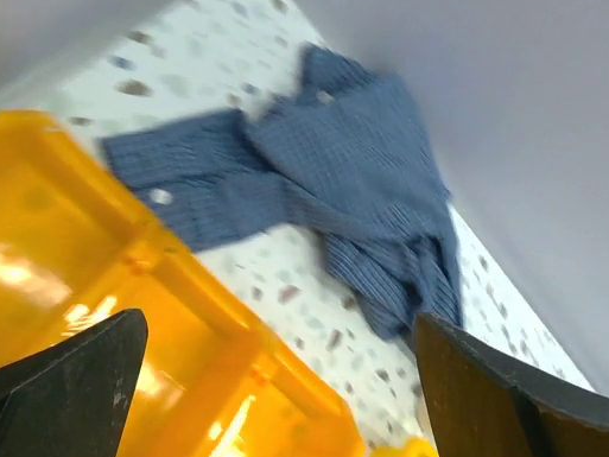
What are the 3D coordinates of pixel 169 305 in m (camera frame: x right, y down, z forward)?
(-0.114, 0.065, 0.389)

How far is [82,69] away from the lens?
1.301 ft

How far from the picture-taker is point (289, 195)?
459 millimetres

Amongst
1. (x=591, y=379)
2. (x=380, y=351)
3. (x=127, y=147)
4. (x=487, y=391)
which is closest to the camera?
(x=487, y=391)

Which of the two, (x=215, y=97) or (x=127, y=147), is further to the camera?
(x=215, y=97)

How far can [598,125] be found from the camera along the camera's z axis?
519 mm

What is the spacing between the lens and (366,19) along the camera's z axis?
1.874 ft

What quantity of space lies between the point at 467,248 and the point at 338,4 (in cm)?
37.0

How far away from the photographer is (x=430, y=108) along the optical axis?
613 millimetres

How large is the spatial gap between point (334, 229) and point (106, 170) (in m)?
0.215

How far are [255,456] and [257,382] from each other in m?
0.111

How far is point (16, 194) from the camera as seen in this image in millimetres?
340

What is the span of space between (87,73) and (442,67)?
1.297ft

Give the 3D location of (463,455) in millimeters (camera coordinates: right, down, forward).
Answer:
(36, 51, 101)

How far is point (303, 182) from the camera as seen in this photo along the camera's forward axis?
0.450 metres

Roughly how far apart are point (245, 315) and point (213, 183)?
128 millimetres

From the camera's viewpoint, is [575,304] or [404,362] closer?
[404,362]

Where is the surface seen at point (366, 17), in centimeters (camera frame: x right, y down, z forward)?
(7.6, -25.8, 57.0)

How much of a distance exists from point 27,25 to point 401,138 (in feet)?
1.259

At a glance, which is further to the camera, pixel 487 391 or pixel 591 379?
pixel 591 379

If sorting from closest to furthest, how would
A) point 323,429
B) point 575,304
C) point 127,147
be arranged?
point 127,147, point 323,429, point 575,304

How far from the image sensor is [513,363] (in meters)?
0.095

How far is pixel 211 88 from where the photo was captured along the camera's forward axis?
0.465 metres
